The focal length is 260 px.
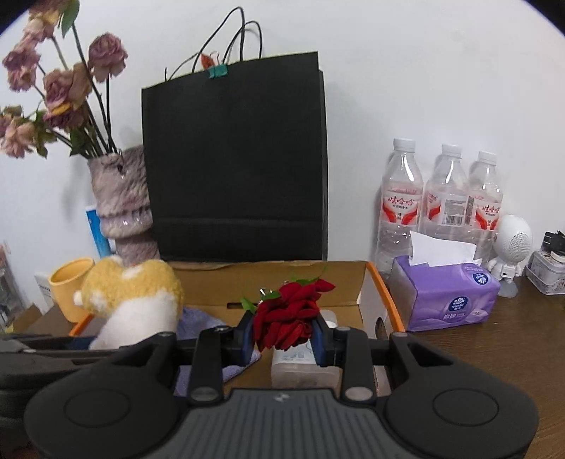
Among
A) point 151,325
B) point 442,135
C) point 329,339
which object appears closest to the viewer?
point 329,339

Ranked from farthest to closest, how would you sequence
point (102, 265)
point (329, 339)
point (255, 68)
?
point (255, 68)
point (102, 265)
point (329, 339)

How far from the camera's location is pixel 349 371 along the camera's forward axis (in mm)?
68

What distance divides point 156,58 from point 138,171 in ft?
0.770

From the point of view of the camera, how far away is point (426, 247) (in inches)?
12.55

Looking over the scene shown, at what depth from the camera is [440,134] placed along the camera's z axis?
0.326 metres

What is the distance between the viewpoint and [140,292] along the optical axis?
0.183 meters

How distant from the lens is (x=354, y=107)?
1.125ft

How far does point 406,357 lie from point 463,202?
355 mm

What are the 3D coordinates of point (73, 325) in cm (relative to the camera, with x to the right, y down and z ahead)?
(-34.8, 11.7, 32.3)

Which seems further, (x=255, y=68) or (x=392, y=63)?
(x=392, y=63)

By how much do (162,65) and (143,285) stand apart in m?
0.426

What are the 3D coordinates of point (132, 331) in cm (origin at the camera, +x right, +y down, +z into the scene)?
(-10.3, 5.3, 15.4)

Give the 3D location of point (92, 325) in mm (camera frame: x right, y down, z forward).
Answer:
(-222, 81, 240)

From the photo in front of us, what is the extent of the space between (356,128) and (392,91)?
0.087m

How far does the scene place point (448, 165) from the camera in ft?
1.051

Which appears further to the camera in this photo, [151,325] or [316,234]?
[316,234]

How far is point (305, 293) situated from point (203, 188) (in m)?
0.252

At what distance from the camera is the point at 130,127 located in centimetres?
42.6

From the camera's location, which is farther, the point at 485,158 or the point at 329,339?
the point at 485,158

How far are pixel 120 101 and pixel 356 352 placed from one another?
0.598 m

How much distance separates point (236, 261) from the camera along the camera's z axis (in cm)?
35.9

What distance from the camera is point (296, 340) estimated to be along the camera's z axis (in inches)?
4.93
